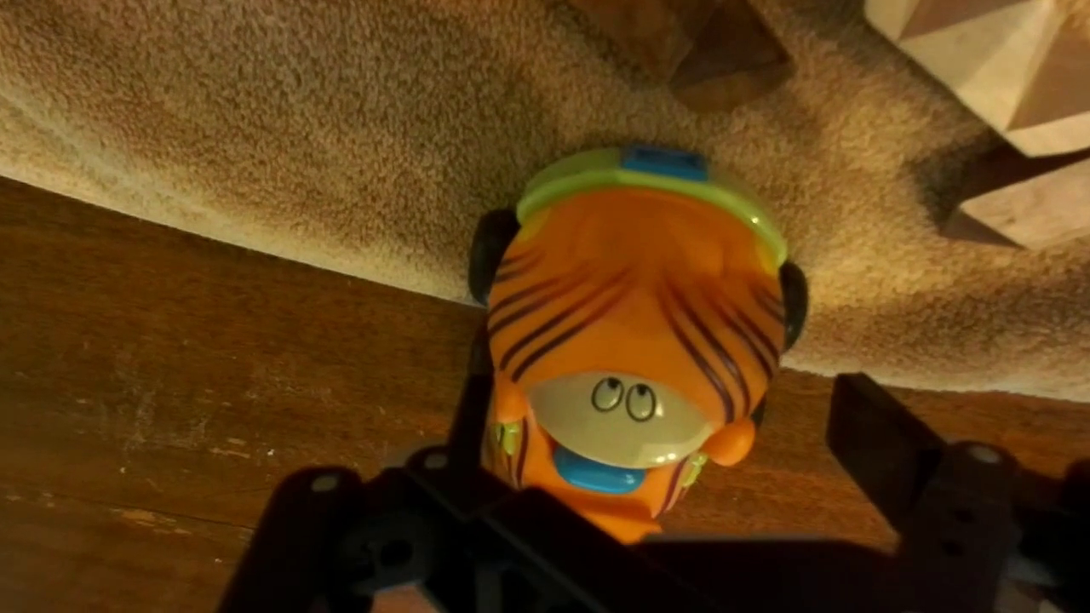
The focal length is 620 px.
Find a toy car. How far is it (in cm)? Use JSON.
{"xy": [639, 289], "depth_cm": 14.6}
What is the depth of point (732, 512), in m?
0.263
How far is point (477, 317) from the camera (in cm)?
22.6
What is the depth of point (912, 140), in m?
0.165
